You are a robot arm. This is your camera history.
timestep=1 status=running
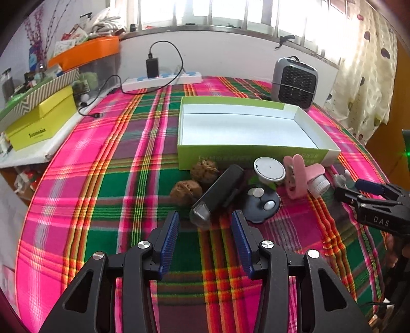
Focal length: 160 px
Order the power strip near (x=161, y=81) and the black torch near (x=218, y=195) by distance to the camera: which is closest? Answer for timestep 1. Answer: black torch
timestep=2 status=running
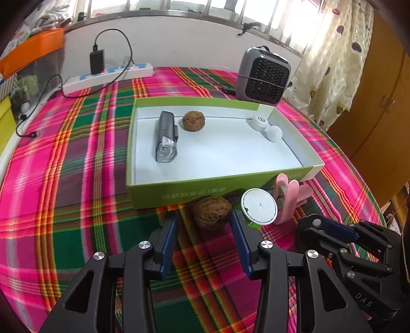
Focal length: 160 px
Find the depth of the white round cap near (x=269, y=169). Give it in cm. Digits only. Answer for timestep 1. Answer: 14.5
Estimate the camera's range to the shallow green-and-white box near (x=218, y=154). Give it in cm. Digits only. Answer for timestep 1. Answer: 17.5
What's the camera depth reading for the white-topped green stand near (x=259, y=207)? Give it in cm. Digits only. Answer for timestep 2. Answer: 11.9
